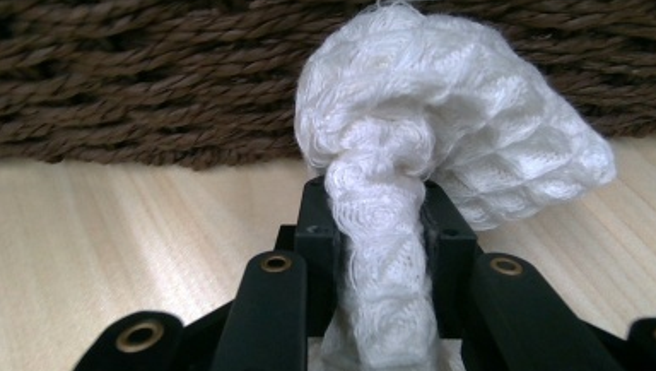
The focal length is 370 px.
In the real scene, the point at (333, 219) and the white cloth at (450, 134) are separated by 2.9 centimeters, point to point.
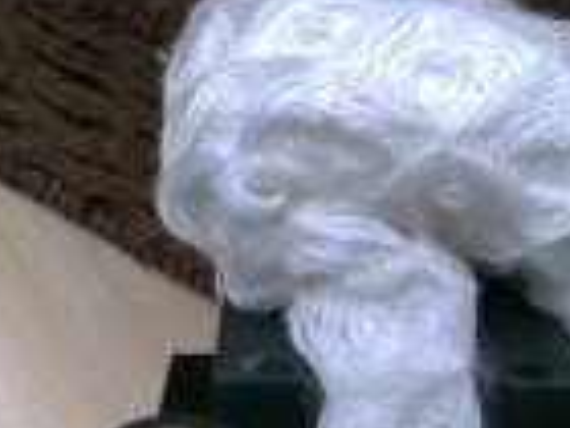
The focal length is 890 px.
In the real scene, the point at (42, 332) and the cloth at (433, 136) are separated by 11.8 centimeters, point to point.
